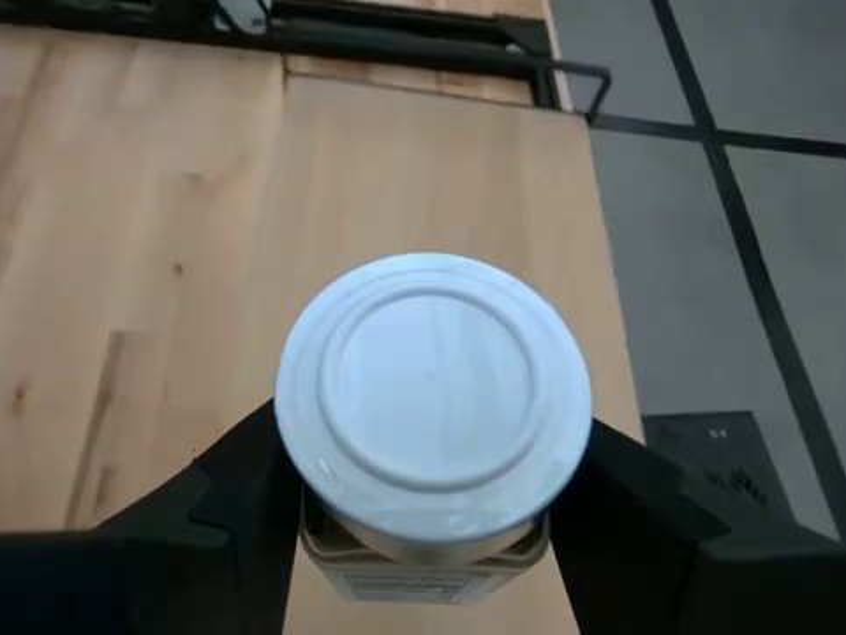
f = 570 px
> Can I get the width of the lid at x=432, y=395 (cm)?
4.4cm
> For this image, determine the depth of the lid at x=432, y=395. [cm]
8.0cm
